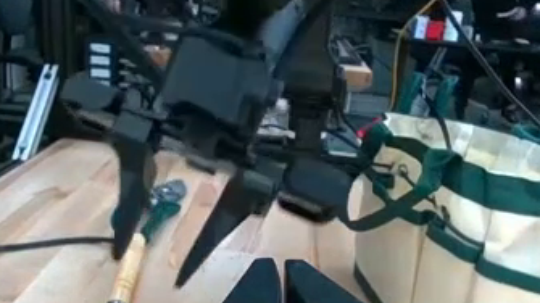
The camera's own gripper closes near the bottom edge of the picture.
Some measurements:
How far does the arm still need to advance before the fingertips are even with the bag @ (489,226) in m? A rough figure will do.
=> 0.18
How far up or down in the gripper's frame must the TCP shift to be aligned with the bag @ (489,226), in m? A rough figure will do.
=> 0.07 down
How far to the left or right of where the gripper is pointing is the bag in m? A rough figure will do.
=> 0.13 to the right
